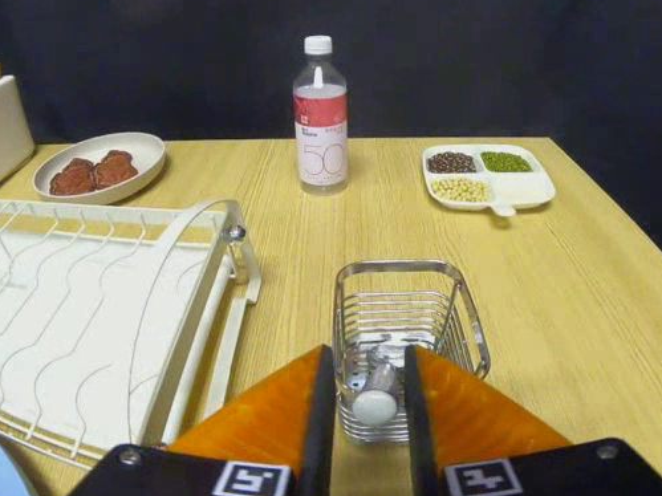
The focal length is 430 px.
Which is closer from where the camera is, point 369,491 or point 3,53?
point 369,491

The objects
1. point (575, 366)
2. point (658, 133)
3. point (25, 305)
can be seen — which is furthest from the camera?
point (658, 133)

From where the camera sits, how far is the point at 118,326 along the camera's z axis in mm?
304

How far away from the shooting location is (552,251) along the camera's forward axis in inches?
14.73

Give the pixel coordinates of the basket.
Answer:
(411, 316)

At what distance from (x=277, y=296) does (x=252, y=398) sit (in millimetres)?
224

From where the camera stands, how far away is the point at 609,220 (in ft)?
1.36

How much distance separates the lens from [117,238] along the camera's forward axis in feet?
1.28

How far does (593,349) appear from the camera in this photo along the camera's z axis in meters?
0.26

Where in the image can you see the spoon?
[374,398]

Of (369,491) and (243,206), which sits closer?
(369,491)

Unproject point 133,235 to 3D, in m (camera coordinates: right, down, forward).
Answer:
(-0.200, -0.008, 0.409)

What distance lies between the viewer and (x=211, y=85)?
645mm

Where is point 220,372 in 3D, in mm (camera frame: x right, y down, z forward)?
(-71, 94, 267)

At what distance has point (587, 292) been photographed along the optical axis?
1.043 feet

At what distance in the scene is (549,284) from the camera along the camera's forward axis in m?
0.33

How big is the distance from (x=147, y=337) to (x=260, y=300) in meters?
0.09

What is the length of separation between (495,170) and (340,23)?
0.35 meters

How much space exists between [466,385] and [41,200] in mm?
551
